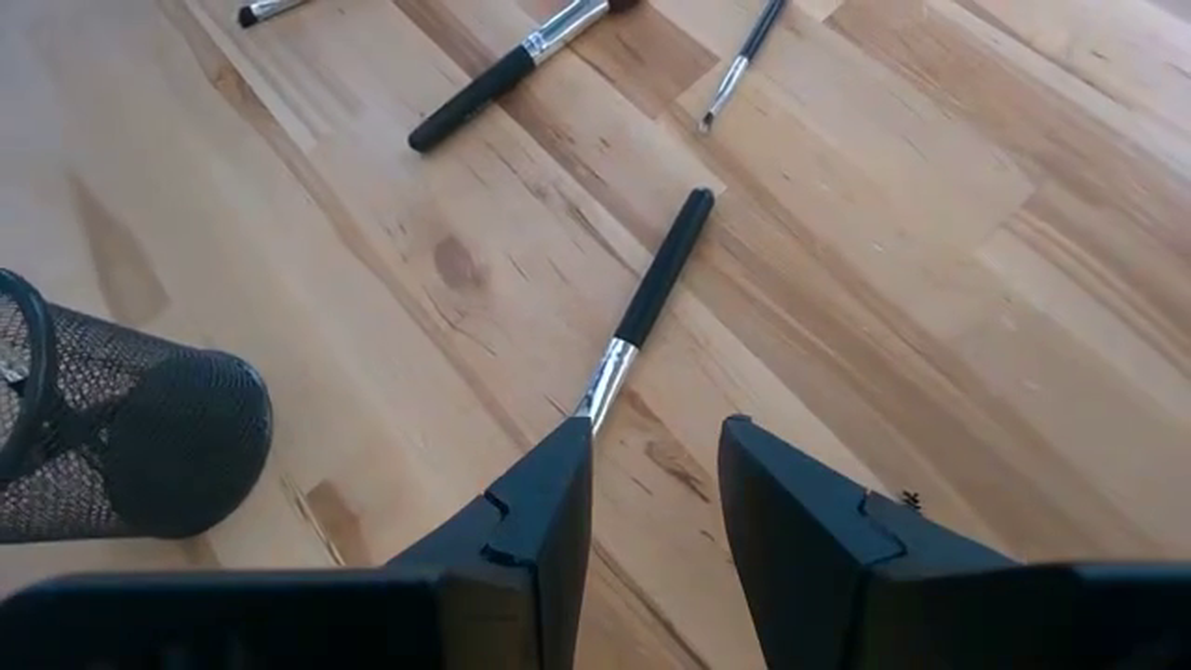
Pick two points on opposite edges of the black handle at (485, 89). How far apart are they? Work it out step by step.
Real span: about 7.1 cm
Edges: (411, 147), (529, 56)
Span in the image = sqrt((529 - 411)^2 + (147 - 56)^2) = 149 px
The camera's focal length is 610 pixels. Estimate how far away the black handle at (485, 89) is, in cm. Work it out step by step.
Distance = focal length * real span / span in the image = 610 * 7.1 / 149 = 29.1 cm
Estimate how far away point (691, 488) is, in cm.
22.5
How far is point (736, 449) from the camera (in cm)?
9.5
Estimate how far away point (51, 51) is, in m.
0.36
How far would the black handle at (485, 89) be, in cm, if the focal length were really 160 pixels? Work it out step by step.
Distance = focal length * real span / span in the image = 160 * 7.1 / 149 = 7.6 cm
